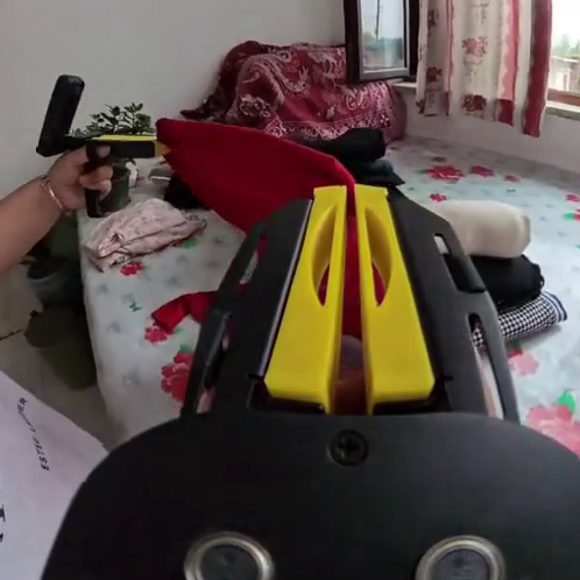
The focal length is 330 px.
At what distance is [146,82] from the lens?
1405 mm

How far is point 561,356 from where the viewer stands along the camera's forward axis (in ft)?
1.94

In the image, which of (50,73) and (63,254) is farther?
(63,254)

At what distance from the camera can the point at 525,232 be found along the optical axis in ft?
1.77

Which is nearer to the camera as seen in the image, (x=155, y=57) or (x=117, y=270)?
(x=117, y=270)

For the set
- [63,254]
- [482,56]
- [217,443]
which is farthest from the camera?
[63,254]

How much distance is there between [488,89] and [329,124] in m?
0.88

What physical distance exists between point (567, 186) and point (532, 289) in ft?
3.31

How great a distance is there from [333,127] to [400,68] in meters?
0.72

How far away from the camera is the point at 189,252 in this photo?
1111 millimetres

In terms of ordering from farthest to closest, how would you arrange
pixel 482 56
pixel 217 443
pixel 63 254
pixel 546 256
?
1. pixel 63 254
2. pixel 482 56
3. pixel 546 256
4. pixel 217 443

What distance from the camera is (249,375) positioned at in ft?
0.23

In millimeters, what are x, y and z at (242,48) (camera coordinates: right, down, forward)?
(-318, -1342, 1515)

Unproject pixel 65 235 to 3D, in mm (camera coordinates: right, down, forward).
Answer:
(-1147, -198, 1464)

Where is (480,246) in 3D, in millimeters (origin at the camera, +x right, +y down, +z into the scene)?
(355, -66, 544)

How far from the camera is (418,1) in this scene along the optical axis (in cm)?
133.5

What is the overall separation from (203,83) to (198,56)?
0.16 meters

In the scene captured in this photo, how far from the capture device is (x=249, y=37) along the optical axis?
1.52 metres

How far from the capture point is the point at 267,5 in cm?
144.3

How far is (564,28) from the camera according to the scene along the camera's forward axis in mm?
860

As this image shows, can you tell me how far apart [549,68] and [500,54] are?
265 mm

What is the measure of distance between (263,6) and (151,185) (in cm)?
125.5

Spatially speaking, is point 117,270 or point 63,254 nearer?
point 117,270
